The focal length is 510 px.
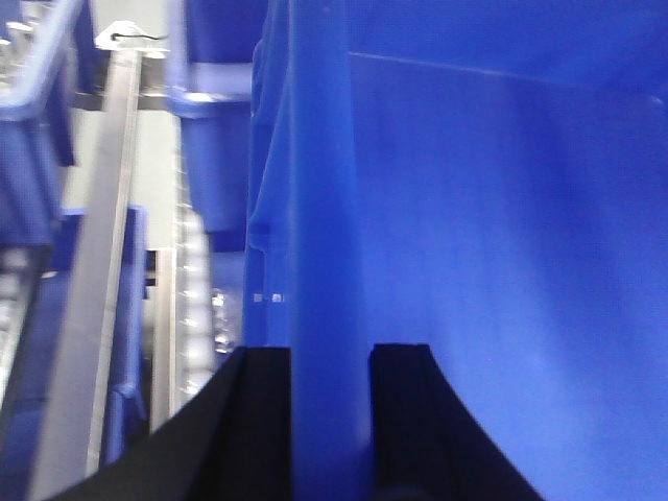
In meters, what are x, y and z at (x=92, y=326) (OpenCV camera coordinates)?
(-0.194, 0.083, 0.437)

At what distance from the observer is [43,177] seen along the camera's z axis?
477 millimetres

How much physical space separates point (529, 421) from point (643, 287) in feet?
0.396

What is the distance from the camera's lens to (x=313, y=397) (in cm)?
8.4

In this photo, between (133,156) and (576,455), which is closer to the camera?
(576,455)

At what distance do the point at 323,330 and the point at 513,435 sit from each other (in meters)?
0.213

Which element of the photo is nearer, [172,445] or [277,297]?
[172,445]

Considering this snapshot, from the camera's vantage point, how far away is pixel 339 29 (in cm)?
13.8

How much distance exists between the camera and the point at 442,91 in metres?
0.340

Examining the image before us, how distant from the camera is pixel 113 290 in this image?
469 mm

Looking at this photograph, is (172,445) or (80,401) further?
(80,401)

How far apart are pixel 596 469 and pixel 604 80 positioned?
252mm

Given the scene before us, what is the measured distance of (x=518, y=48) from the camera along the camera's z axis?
33.5cm

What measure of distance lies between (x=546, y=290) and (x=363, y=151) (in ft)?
0.420

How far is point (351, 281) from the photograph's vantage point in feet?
0.334

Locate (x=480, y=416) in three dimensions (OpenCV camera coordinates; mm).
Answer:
(82, 98, 267)

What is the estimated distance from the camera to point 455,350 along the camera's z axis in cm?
27.6

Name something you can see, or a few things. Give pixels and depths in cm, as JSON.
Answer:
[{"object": "blue bin", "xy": [502, 208], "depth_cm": 30.8}]
